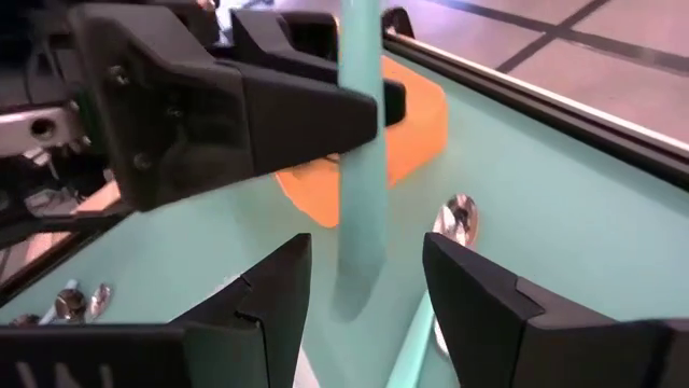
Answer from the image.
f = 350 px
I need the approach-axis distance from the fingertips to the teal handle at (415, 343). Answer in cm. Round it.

Around 12 cm forward.

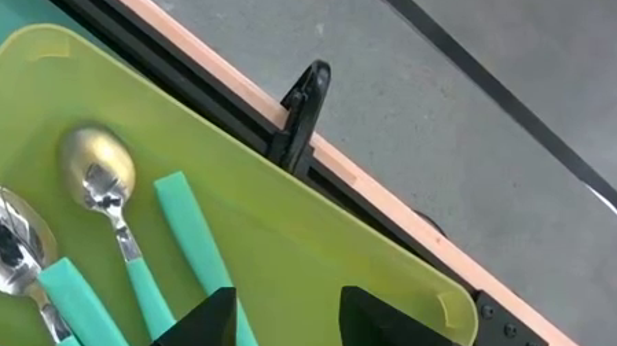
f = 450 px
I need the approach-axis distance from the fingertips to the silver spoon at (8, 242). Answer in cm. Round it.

Around 10 cm forward.

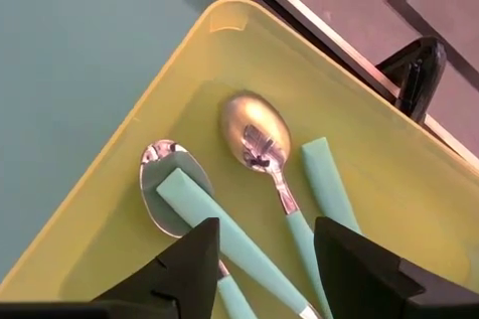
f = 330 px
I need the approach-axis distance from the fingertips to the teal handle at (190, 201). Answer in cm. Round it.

Around 6 cm forward.

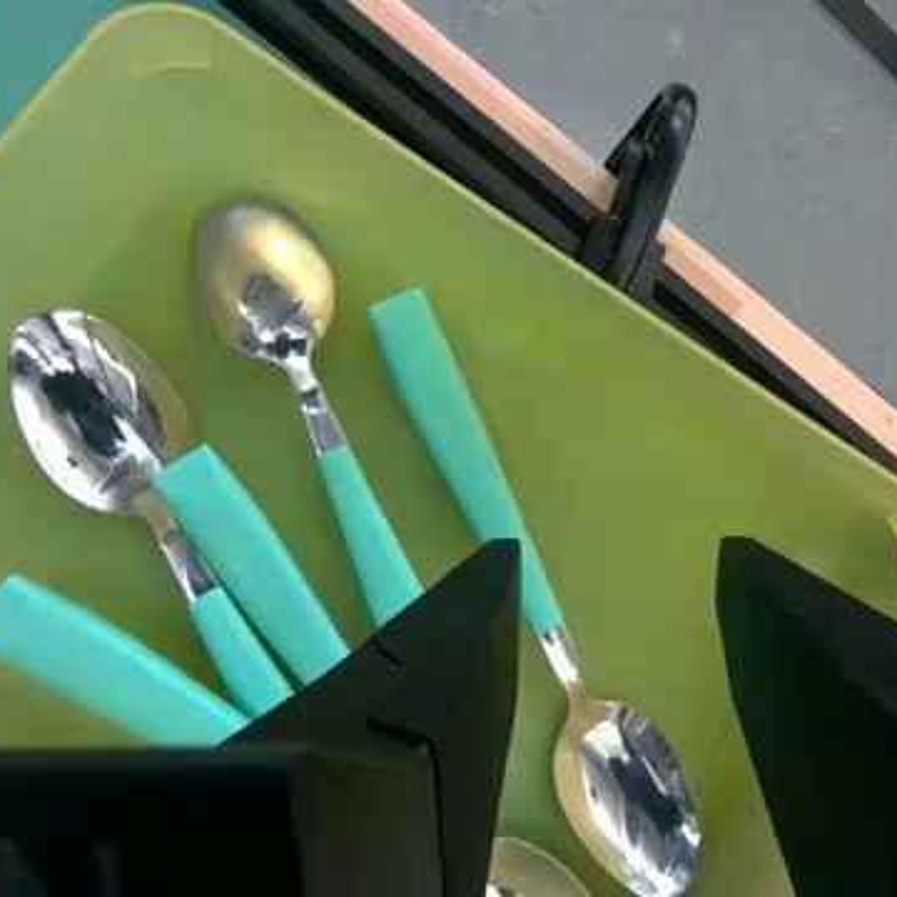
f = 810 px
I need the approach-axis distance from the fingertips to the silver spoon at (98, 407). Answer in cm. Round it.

Around 10 cm forward.

